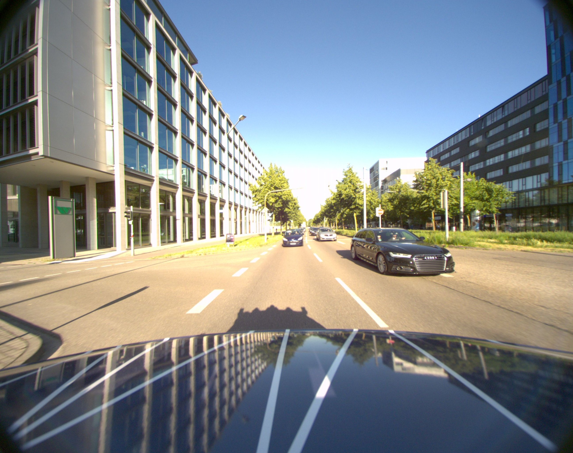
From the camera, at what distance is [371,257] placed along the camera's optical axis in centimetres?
703

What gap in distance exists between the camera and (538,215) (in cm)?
3787

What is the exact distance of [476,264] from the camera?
812 cm

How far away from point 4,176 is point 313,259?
91.6 feet

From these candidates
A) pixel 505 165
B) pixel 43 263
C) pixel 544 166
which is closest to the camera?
pixel 43 263

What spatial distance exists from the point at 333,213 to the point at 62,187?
148 ft

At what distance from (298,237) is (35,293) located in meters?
14.3

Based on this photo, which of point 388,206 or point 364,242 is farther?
point 388,206

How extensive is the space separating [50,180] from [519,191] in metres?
74.3

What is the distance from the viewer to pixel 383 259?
631 cm

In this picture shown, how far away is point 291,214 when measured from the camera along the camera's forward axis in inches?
1973

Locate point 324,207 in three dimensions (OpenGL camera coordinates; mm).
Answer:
(10983, 6334, -60512)

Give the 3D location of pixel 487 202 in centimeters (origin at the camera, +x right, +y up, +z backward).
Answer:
(1962, 254, -1972)

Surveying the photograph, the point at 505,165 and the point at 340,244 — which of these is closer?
the point at 340,244

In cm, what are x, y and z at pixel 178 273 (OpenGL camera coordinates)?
(-441, -178, -810)

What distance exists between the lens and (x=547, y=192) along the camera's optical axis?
36.2 metres

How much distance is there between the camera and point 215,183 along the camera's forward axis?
36.5 meters

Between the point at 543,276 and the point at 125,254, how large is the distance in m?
22.4

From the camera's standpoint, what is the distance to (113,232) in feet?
66.9

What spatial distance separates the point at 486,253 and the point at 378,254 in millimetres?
8514

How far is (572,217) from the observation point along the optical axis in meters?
32.9

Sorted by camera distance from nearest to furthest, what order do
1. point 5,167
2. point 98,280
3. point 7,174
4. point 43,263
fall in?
point 98,280 → point 43,263 → point 5,167 → point 7,174

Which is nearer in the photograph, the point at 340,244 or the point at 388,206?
the point at 340,244
